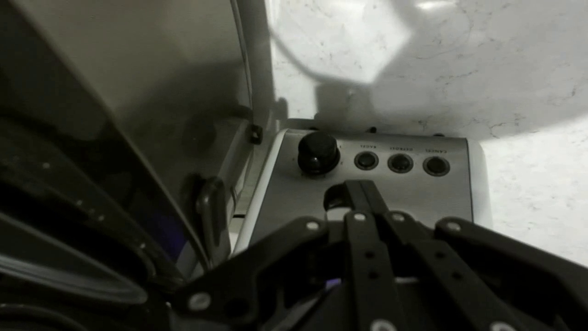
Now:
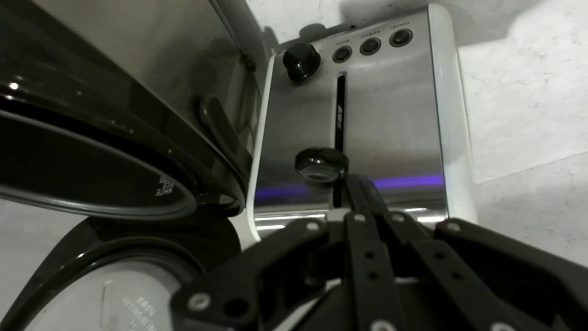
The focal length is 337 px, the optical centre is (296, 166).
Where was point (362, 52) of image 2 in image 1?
[390, 167]
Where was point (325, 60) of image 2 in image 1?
[345, 160]
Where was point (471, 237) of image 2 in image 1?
on the gripper
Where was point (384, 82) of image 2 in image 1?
[413, 212]
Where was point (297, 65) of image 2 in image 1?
[315, 158]
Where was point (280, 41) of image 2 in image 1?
[290, 116]
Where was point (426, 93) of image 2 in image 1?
hidden
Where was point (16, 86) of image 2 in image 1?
out of view
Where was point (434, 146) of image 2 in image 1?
hidden
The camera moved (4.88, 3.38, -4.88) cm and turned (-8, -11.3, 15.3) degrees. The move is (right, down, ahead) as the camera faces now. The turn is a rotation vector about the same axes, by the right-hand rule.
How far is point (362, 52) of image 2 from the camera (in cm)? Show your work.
Match in image 1: (390, 167)
Lens distortion: small
Without the rotation = (390, 167) rotated by (8, 11.3, -15.3) degrees = (458, 81)
Shift in x = 458 - 362 = 96 px
Pixels from centre = 458 - 296 = 162 px
Depth = (focal length * move right - pixels from centre * move ahead) / shift = (337 * 4.88 - 162 * (-4.88)) / 96 = (1644.56 - (-790.56)) / 96 = 2435.12 / 96 = 25.4 cm
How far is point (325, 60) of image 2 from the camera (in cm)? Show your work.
Match in image 1: (345, 160)
Lens distortion: small
Without the rotation = (345, 160) rotated by (8, 11.3, -15.3) degrees = (406, 89)
Shift in x = 406 - 325 = 81 px
Pixels from centre = 406 - 296 = 110 px
Depth = (focal length * move right - pixels from centre * move ahead) / shift = (337 * 4.88 - 110 * (-4.88)) / 81 = (1644.56 - (-536.8)) / 81 = 2181.36 / 81 = 26.9 cm
